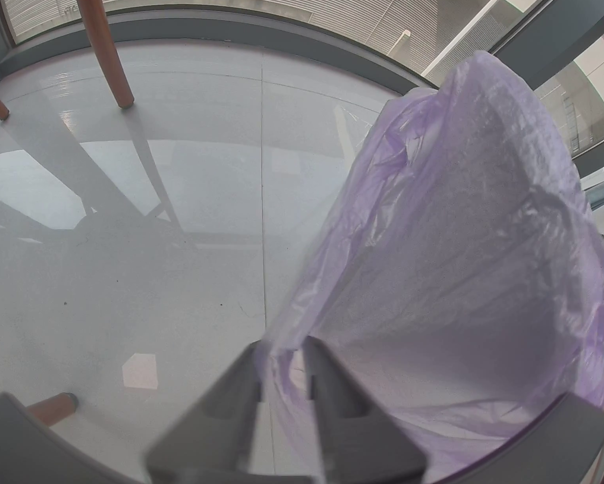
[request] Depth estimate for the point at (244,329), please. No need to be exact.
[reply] About 8 inches.
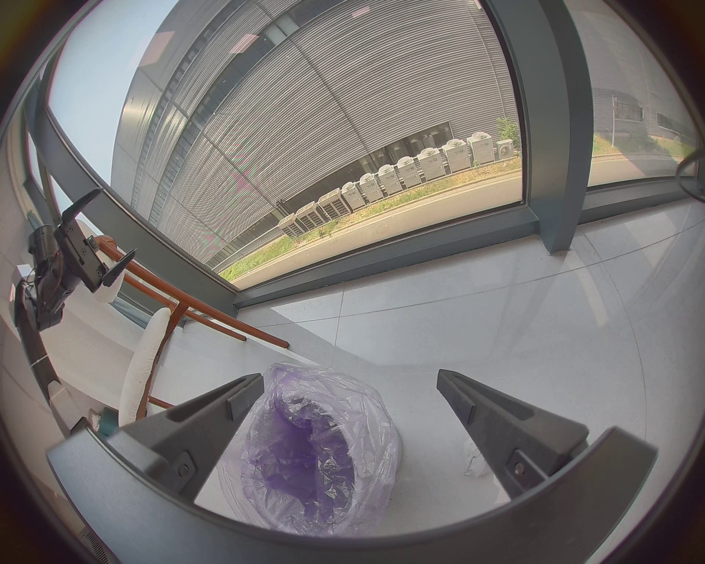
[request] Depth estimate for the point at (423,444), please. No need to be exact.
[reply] About 12 inches.
